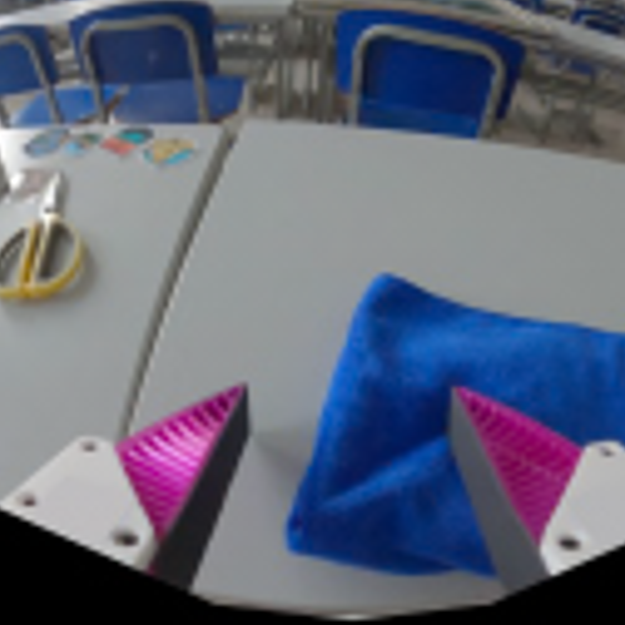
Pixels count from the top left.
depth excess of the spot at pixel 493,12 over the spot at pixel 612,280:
57 cm
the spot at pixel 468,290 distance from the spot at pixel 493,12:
101 cm
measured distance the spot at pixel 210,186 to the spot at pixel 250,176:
4 cm
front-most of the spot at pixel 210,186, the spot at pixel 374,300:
the spot at pixel 374,300
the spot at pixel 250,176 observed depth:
34 cm
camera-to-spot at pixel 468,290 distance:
27 cm
